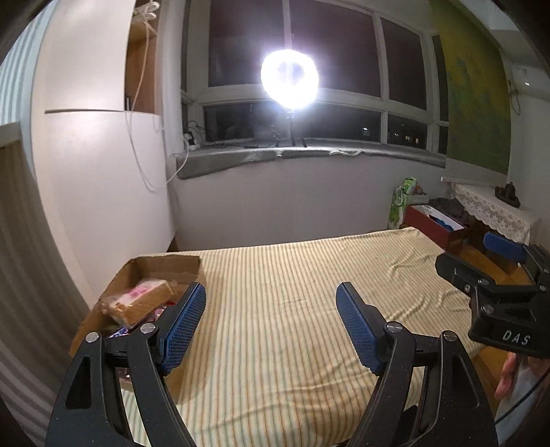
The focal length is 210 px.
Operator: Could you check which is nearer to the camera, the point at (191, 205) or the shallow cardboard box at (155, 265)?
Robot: the shallow cardboard box at (155, 265)
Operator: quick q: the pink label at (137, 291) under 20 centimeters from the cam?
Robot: no
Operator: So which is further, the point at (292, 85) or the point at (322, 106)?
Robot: the point at (322, 106)
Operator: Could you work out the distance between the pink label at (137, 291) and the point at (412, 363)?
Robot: approximately 33.8 centimeters
